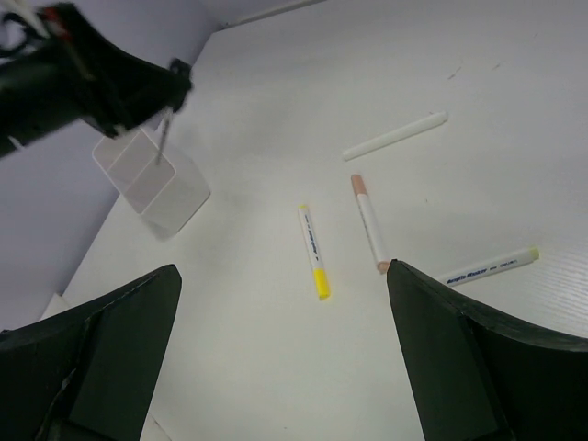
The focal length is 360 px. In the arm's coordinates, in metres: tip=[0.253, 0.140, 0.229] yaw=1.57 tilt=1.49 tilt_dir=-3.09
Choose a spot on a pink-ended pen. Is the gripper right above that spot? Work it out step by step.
Pink-ended pen: at (369, 223)
Where the gripper would land: (434, 366)
Error right in the picture ~ -0.031 m
Error up in the picture ~ 0.141 m
Picture right, in the arm's axes = (cos(yaw), sin(yaw)) = (cos(1.57), sin(1.57)) = (0.001, 1.000)
Picture up, in the arm's axes = (-sin(yaw), cos(yaw)) = (-1.000, 0.001)
Move = error right * picture right + error up * picture up = -0.031 * (0.001, 1.000) + 0.141 * (-1.000, 0.001) = (-0.141, -0.031) m
Target = tip + move = (0.253, 0.140) + (-0.141, -0.031) = (0.112, 0.109) m
Length of the move = sqrt((-0.141)**2 + (-0.031)**2) = 0.144 m
Lined up (within 0.02 m)? 0.144 >= 0.02, so no
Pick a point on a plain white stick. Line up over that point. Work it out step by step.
Plain white stick: at (395, 137)
Where the gripper would land: (434, 366)
Error right in the picture ~ 0.014 m (as if seen from straight overhead; perspective puts the point's pixel left of the landing spot)
Error up in the picture ~ 0.238 m
Picture right, in the arm's axes = (cos(yaw), sin(yaw)) = (cos(1.57), sin(1.57)) = (0.001, 1.000)
Picture up, in the arm's axes = (-sin(yaw), cos(yaw)) = (-1.000, 0.001)
Move = error right * picture right + error up * picture up = 0.014 * (0.001, 1.000) + 0.238 * (-1.000, 0.001) = (-0.238, 0.014) m
Target = tip + move = (0.253, 0.140) + (-0.238, 0.014) = (0.015, 0.154) m
Length of the move = sqrt((-0.238)**2 + 0.014**2) = 0.238 m
Lined up before moving (within 0.02 m)? 0.238 >= 0.02, so no
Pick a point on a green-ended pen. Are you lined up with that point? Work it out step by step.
Green-ended pen: at (491, 266)
Where the gripper would land: (434, 366)
Error right in the picture ~ 0.063 m
Error up in the picture ~ 0.067 m
Picture right, in the arm's axes = (cos(yaw), sin(yaw)) = (cos(1.57), sin(1.57)) = (0.001, 1.000)
Picture up, in the arm's axes = (-sin(yaw), cos(yaw)) = (-1.000, 0.001)
Move = error right * picture right + error up * picture up = 0.063 * (0.001, 1.000) + 0.067 * (-1.000, 0.001) = (-0.067, 0.063) m
Target = tip + move = (0.253, 0.140) + (-0.067, 0.063) = (0.186, 0.203) m
Length of the move = sqrt((-0.067)**2 + 0.063**2) = 0.092 m
Lined up (within 0.02 m)? 0.092 >= 0.02, so no
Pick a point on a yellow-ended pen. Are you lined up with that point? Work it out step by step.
Yellow-ended pen: at (314, 251)
Where the gripper would land: (434, 366)
Error right in the picture ~ -0.101 m
Error up in the picture ~ 0.134 m
Picture right, in the arm's axes = (cos(yaw), sin(yaw)) = (cos(1.57), sin(1.57)) = (0.001, 1.000)
Picture up, in the arm's axes = (-sin(yaw), cos(yaw)) = (-1.000, 0.001)
Move = error right * picture right + error up * picture up = -0.101 * (0.001, 1.000) + 0.134 * (-1.000, 0.001) = (-0.134, -0.101) m
Target = tip + move = (0.253, 0.140) + (-0.134, -0.101) = (0.119, 0.039) m
Length of the move = sqrt((-0.134)**2 + (-0.101)**2) = 0.168 m
Lined up (within 0.02 m)? 0.168 >= 0.02, so no
